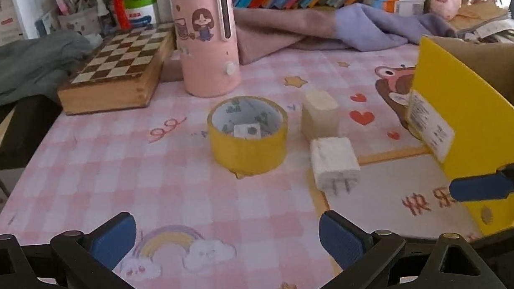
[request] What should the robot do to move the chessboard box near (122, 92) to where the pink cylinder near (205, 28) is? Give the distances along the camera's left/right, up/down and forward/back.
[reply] right by 0.126 m, up by 0.077 m, back by 0.044 m
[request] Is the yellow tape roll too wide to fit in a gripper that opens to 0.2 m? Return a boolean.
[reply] false
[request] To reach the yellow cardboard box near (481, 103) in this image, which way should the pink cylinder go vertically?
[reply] down
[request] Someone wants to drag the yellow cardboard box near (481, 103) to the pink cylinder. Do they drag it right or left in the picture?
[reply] left
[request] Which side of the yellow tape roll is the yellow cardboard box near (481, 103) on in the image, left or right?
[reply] right
